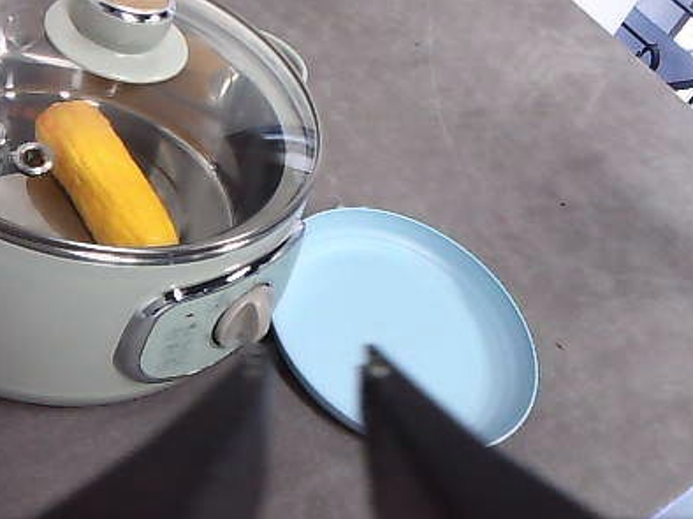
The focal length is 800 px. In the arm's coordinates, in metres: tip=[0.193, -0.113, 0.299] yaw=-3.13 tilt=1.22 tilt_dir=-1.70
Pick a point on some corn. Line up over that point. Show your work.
Corn: at (106, 175)
Spot straight below the gripper: (261, 463)
Offset right in the image: about -0.050 m
Offset up in the image: about 0.264 m
Image right, in the arm's axes = (cos(yaw), sin(yaw)) = (cos(-3.13), sin(-3.13)) = (-1.000, -0.012)
Image up, in the arm's axes = (-sin(yaw), cos(yaw)) = (0.012, -1.000)
Move = offset right * image right + offset up * image up = -0.050 * (-1.000, -0.012) + 0.264 * (0.012, -1.000) = (0.053, -0.263) m
New position = tip + move = (0.193, -0.113) + (0.053, -0.263) = (0.246, -0.376) m
Length of the move = sqrt(0.053^2 + (-0.263)^2) = 0.268 m
Already lined up (within 0.02 m)? 0.268 >= 0.02, so no
